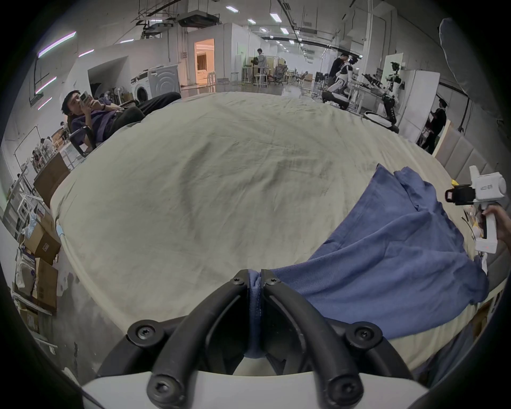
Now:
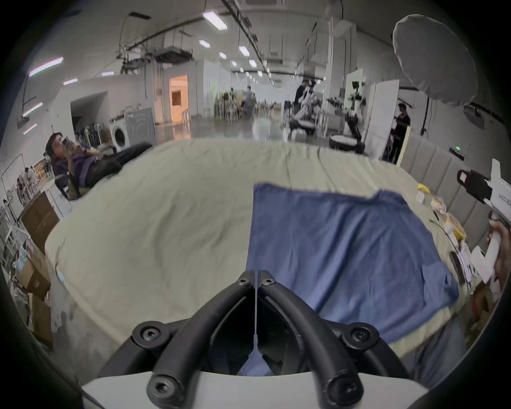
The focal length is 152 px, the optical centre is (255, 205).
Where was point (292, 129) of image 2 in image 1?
[325, 100]
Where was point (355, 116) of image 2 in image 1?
[393, 98]
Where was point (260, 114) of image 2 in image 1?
[291, 83]
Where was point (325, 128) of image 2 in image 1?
[359, 106]
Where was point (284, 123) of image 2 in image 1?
[316, 94]
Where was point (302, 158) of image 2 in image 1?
[348, 122]
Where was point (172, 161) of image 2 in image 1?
[204, 107]
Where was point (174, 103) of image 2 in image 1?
[199, 67]
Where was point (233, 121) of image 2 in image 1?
[262, 86]
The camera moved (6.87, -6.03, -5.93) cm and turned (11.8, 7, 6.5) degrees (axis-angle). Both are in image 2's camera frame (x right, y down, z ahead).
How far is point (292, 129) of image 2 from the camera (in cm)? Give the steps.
Match in image 1: (325, 100)
Lens distortion: too large to triangulate
Estimated depth ≈ 355.4 cm
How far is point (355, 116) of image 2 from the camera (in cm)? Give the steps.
Match in image 1: (393, 98)
Lens distortion: too large to triangulate
Estimated depth ≈ 204.9 cm
